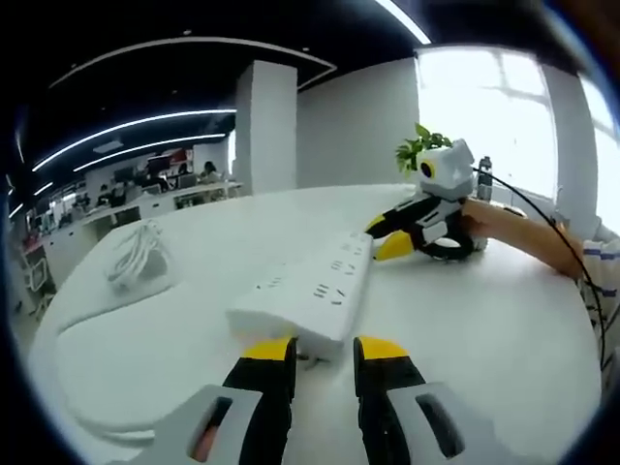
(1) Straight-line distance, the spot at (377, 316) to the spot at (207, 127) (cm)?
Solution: Around 577.6 cm
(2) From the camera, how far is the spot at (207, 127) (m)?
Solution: Around 4.073 m
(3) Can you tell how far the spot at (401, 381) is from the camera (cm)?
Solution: Around 6.2 cm
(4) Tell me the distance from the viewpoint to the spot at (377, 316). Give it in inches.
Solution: Around 6.6 in
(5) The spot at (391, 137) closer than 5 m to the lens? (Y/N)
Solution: Y
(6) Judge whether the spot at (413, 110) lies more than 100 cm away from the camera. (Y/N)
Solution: Y
